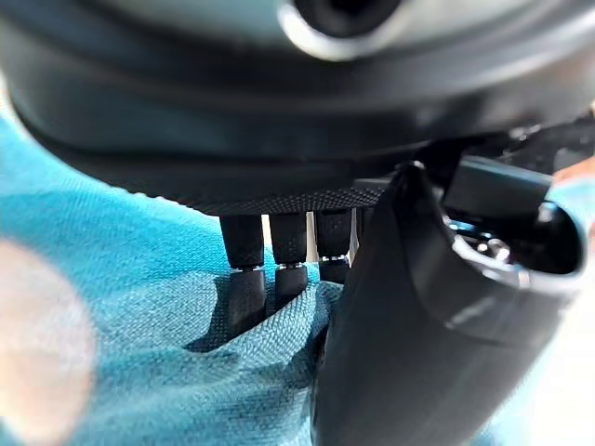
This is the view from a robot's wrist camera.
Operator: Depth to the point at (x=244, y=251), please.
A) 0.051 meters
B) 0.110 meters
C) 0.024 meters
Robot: B
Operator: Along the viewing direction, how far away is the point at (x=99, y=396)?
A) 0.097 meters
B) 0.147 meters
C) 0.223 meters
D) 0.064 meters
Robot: A
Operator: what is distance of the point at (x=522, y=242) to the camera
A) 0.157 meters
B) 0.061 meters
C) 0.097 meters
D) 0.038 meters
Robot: B
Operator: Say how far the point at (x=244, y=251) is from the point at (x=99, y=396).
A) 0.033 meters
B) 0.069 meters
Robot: B
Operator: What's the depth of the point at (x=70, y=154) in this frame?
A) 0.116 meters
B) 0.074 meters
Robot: B
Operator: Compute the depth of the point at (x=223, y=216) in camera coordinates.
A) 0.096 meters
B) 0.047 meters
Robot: A
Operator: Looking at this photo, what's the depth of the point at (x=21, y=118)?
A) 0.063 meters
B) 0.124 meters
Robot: A
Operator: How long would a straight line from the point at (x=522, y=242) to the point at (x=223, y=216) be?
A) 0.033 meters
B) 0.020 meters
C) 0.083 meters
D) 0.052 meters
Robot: C
